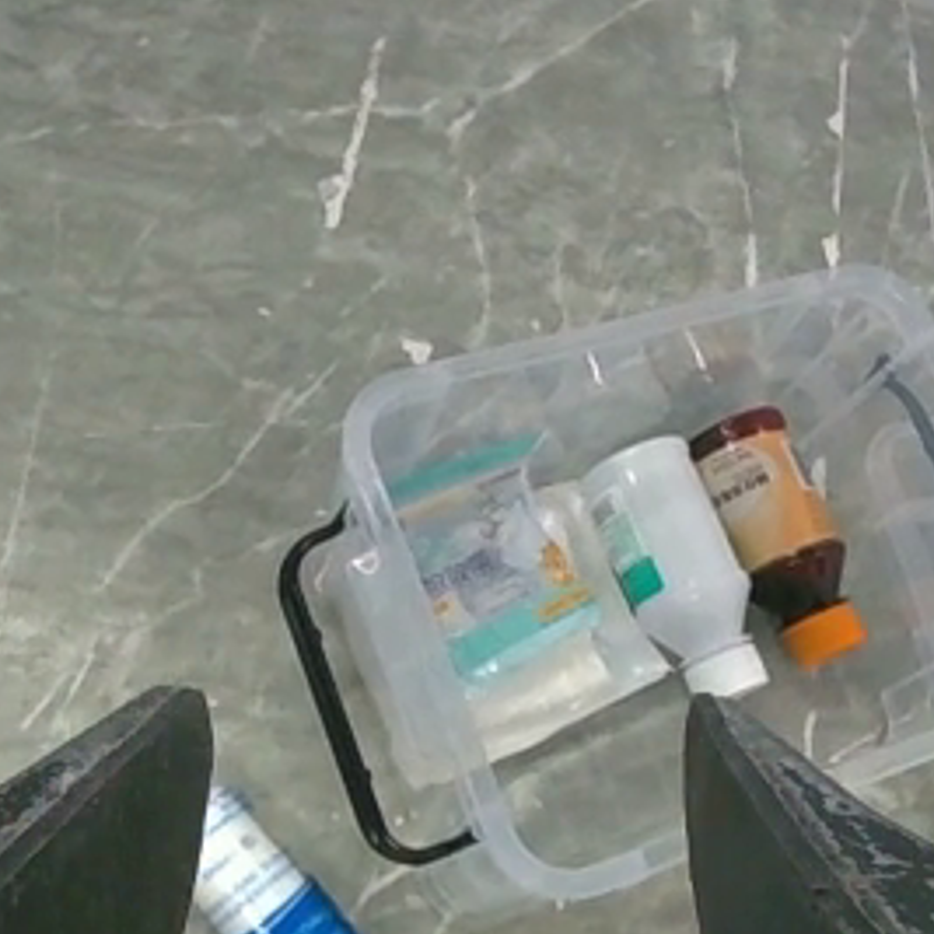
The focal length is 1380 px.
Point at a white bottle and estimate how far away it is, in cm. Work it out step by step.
Position in the image: (680, 571)
Opposite edges: (629, 597), (734, 549)
Span in pixels = √((734 - 629)² + (597 - 549)²) = 115 px
Real span ≈ 4.3 cm
Distance = focal length · real span / span in pixels = 1380 · 4.3 / 115 = 51.6 cm
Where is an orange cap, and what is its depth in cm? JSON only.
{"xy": [834, 631], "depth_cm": 52.3}
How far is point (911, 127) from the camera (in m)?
0.67
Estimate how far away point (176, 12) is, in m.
0.59
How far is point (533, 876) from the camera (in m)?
0.37
